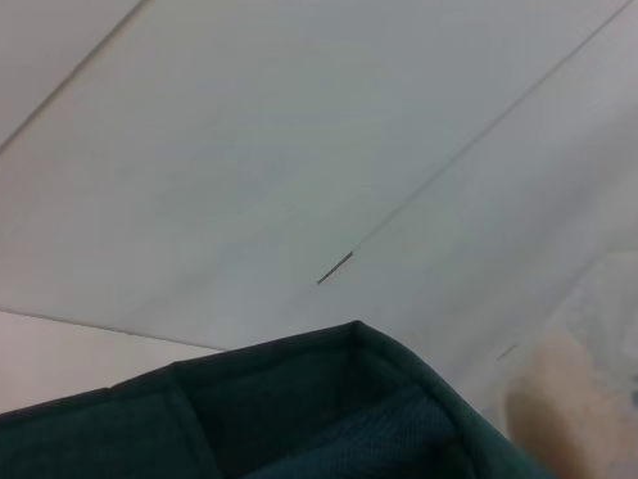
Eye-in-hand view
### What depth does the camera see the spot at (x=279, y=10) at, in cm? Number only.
43.3

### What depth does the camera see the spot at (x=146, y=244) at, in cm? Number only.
52.9

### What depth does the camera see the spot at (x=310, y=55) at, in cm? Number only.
47.6

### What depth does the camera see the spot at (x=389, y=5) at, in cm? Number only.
48.3

